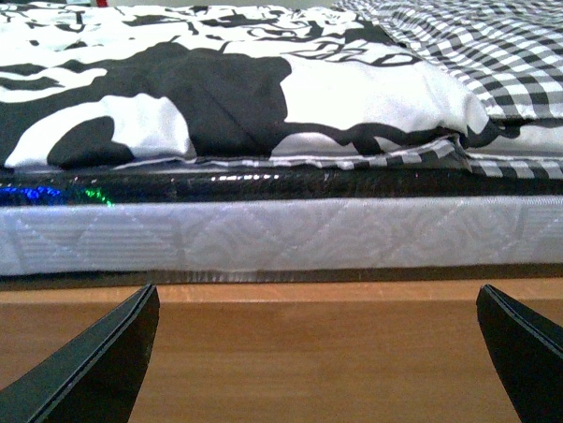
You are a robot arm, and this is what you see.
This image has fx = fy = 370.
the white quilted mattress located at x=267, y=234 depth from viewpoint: 25.1cm
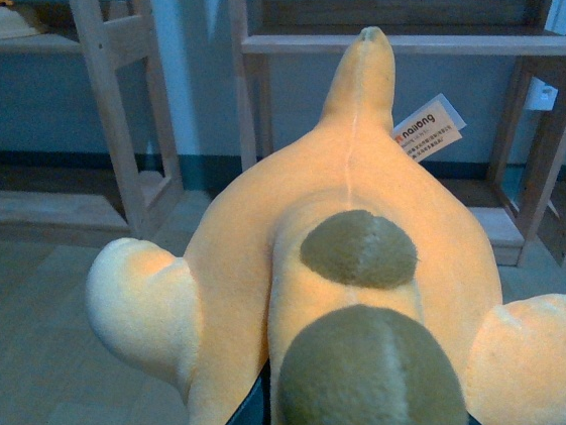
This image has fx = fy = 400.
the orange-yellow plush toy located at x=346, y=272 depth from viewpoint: 6.9cm
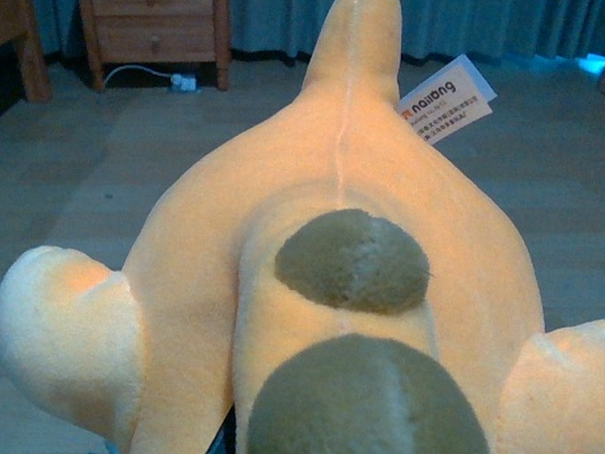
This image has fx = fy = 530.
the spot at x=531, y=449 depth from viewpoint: 11.6cm
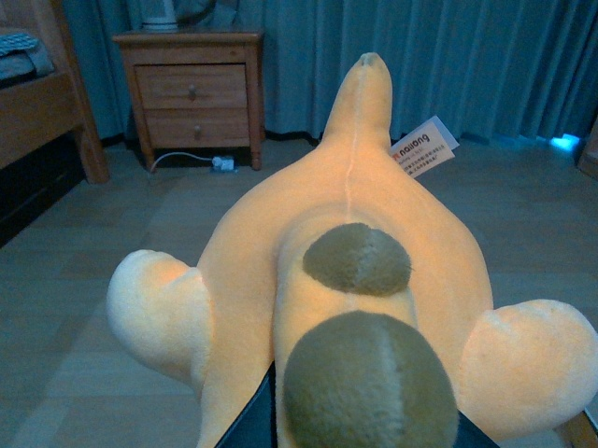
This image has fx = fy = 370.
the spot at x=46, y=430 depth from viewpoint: 62.6cm
